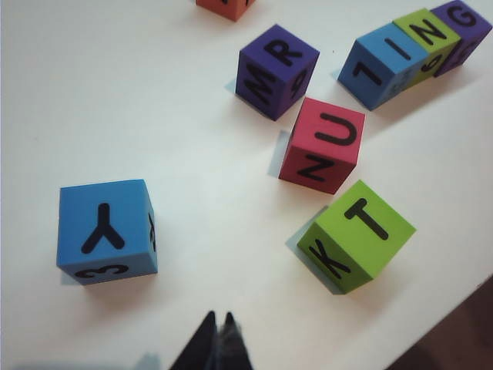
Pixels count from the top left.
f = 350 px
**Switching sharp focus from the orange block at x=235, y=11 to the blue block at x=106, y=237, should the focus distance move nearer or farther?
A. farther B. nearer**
B

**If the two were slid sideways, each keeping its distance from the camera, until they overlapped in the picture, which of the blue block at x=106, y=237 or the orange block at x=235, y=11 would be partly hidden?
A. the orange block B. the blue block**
A

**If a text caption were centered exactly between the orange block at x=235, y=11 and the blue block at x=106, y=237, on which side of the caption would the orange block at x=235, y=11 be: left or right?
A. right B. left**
A

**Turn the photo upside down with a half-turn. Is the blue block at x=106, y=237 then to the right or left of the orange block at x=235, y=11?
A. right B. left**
A

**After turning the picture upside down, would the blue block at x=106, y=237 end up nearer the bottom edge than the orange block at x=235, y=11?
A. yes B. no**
B

